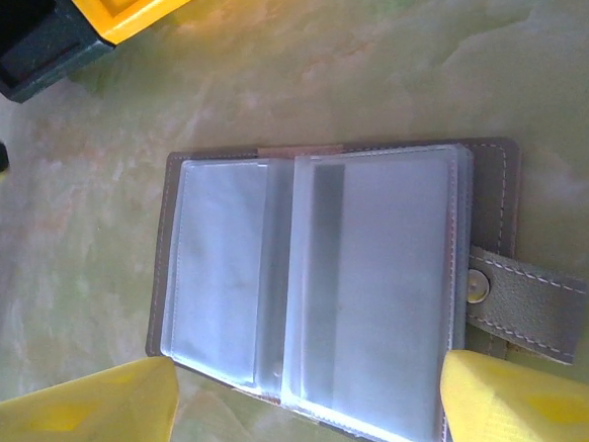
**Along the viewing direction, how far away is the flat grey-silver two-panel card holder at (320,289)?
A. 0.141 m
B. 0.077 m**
A

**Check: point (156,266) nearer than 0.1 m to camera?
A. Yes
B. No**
B

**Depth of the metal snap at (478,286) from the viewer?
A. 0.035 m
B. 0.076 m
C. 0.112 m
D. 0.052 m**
C

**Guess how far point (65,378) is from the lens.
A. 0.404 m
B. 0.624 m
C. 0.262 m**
C

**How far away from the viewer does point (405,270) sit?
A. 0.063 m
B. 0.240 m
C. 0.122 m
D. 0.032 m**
C

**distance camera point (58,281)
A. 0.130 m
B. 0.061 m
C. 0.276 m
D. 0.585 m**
C

